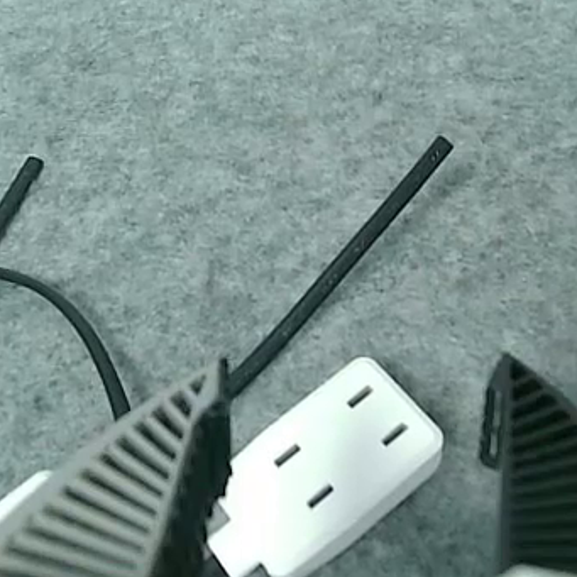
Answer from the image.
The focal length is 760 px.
Prompt: Next: overall length of the slotted socket. In centimetres, please.
Response: It's 5.7 cm long.

Prompt: Find the true width of the slotted socket. In centimetres, please.
Response: Looks like 3.3 cm.

Prompt: Estimate how far from the lens the slotted socket is. In centimetres, please.
Response: Close to 17.2 cm.

